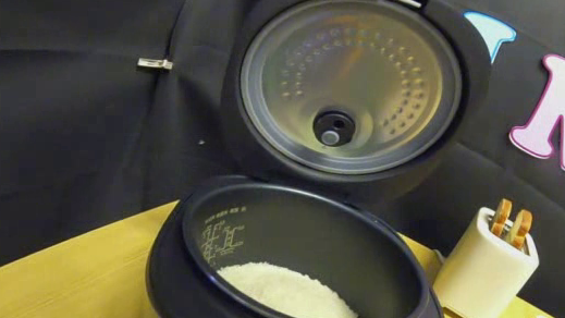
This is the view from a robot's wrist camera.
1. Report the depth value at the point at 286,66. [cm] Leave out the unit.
32.3
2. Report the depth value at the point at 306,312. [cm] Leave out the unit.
30.3
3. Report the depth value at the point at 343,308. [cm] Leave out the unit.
32.4
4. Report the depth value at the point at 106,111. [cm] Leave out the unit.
83.3
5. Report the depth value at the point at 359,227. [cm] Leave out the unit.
33.6
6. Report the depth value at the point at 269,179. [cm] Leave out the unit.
35.7
